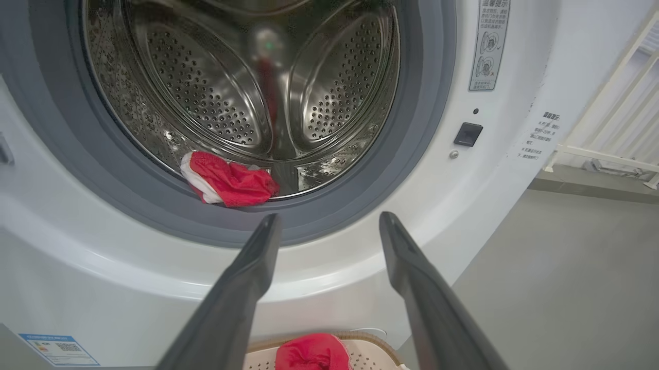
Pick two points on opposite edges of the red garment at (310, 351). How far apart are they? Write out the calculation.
Real size ≈ 9.3 cm
Endpoints: (277, 351), (346, 351)
Apparent size = 346 - 277 = 69 px
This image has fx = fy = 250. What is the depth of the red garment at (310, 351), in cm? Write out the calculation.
Distance from the camera = focal length × real size / apparent size = 250 × 9.3 / 69 = 33.7 cm
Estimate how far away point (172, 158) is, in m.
0.29
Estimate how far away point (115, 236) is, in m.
0.24
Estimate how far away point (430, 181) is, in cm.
26.1
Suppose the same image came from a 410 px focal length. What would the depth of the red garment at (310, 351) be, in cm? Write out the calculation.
Distance from the camera = focal length × real size / apparent size = 410 × 9.3 / 69 = 55.3 cm
